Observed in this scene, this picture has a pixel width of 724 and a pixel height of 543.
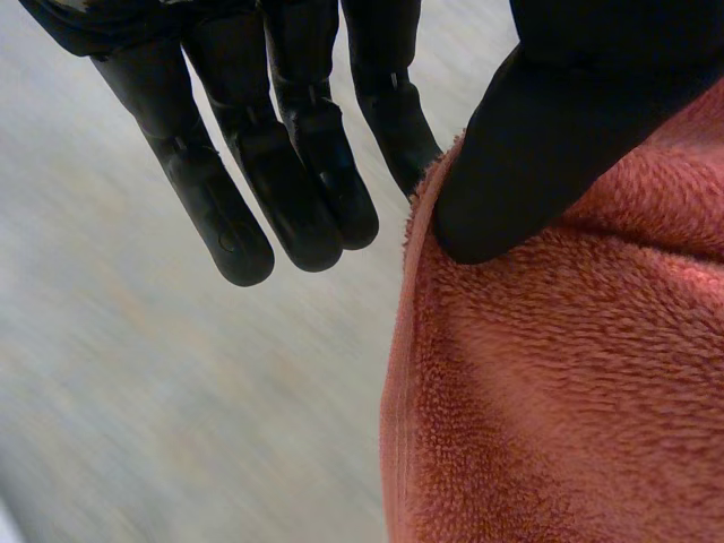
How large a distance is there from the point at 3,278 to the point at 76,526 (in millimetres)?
303

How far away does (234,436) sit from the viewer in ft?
1.635

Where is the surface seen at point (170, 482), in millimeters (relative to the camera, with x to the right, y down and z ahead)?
(-213, 229, 486)

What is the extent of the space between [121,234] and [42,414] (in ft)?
0.738

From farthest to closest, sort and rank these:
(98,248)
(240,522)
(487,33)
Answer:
(487,33) > (98,248) > (240,522)

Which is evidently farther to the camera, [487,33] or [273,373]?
[487,33]

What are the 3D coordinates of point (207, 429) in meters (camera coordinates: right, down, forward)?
(-0.176, 0.174, 0.500)

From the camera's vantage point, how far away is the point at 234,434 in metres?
0.499

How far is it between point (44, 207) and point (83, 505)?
0.360 m

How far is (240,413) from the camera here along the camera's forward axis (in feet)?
1.653

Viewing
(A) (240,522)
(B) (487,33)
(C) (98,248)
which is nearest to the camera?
(A) (240,522)

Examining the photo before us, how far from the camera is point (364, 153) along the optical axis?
0.585m

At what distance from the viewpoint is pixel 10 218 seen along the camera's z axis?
0.554m

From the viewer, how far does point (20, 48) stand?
2.003 feet

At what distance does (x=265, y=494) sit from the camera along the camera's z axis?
0.484 metres

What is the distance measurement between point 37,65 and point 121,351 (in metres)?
0.421

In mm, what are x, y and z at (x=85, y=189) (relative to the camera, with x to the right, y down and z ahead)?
(-356, -110, 565)

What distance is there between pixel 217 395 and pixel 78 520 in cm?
19.3

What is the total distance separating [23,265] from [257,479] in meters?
0.387

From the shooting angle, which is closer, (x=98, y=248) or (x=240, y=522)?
(x=240, y=522)

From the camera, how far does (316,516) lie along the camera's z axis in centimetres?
47.9

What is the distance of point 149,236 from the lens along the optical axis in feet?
1.812

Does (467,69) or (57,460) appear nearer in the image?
(57,460)
